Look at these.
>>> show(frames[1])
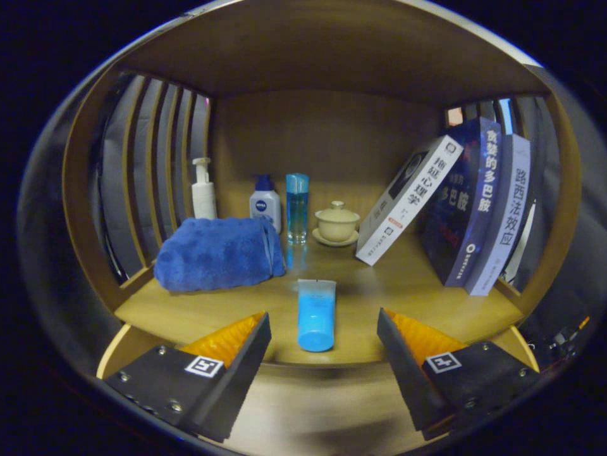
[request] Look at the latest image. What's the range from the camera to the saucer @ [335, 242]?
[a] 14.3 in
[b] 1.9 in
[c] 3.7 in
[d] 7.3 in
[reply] [a]
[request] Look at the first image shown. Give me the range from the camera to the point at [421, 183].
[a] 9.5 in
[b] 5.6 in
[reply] [a]
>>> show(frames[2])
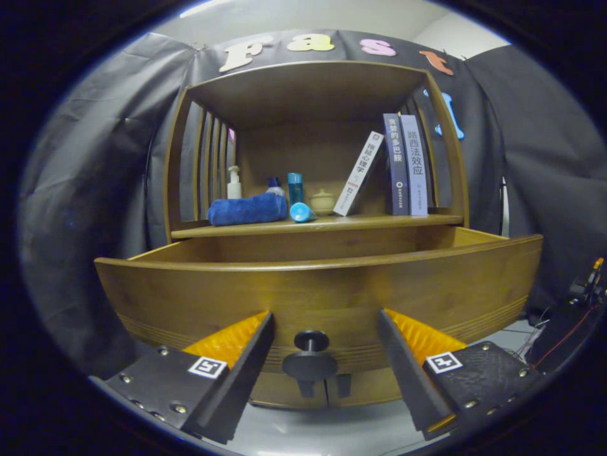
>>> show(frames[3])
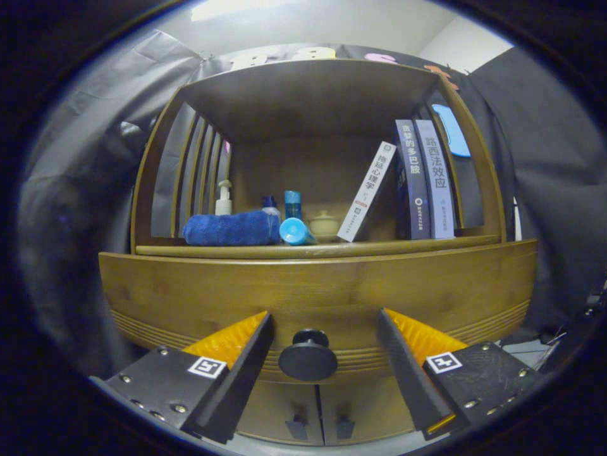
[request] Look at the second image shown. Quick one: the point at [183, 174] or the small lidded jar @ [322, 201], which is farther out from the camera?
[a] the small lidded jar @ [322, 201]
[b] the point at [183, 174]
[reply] [b]
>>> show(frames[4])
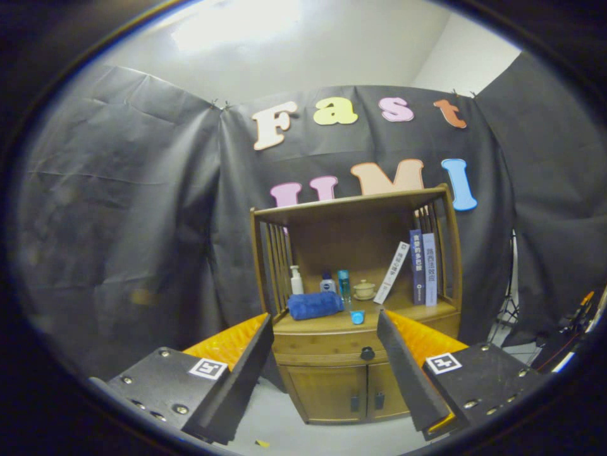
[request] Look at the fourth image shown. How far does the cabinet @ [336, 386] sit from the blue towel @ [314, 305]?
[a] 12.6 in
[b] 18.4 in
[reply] [a]
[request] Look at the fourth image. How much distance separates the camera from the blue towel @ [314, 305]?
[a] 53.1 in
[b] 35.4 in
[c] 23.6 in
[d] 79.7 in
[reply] [c]
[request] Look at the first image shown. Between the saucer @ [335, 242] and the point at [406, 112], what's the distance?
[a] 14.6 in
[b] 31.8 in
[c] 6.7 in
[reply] [a]
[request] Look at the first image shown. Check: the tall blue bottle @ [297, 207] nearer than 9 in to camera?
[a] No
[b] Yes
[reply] [a]
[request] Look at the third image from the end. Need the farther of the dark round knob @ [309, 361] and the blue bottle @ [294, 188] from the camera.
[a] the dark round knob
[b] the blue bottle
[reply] [b]
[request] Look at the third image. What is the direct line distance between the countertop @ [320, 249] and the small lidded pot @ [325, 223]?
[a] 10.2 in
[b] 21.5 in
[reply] [a]
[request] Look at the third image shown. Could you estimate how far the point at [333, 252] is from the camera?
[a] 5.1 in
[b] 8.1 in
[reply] [b]
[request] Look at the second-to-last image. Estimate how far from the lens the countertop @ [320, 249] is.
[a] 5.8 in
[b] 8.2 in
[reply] [b]
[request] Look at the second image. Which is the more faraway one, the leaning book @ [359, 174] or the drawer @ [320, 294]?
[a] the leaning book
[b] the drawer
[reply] [a]
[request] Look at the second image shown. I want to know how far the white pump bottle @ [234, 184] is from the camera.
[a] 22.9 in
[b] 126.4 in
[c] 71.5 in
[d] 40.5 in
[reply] [a]
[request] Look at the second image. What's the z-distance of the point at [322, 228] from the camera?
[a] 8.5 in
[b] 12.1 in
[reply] [b]
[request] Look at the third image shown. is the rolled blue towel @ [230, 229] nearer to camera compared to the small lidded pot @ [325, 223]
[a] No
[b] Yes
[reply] [b]
